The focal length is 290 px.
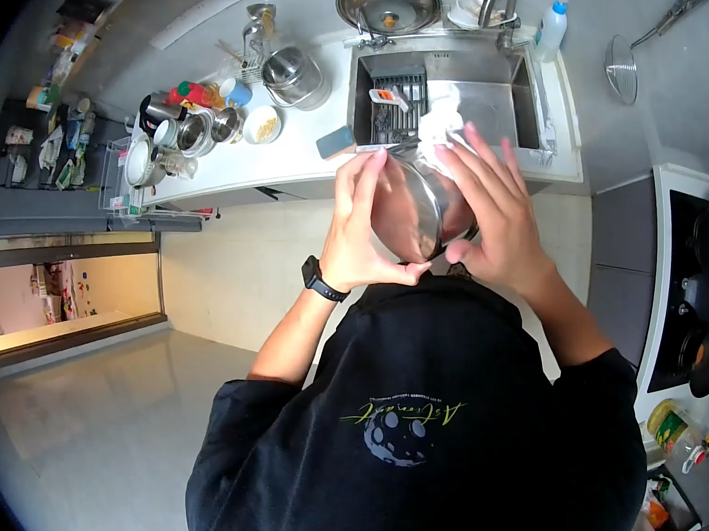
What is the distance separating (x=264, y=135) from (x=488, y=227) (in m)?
0.82

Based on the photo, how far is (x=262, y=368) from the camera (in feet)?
1.24

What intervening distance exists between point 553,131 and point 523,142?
20.6cm

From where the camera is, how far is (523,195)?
245 millimetres

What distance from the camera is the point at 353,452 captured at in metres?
0.21

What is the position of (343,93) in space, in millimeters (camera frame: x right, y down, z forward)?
(-44, -542, 786)

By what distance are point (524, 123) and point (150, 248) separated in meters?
2.71

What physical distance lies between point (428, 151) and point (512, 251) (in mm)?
123

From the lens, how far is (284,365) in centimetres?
36.8

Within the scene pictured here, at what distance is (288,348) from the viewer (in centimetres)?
36.6

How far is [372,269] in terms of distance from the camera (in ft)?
1.03

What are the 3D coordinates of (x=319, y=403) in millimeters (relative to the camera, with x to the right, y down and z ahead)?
(-39, 145, 276)

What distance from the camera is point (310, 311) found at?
1.187 ft

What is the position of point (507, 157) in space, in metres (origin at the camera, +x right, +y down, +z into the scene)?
(0.157, -0.113, 0.250)

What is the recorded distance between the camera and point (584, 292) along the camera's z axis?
3.884 ft

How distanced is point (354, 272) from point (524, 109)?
94.7 cm

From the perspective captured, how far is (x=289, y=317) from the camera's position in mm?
379
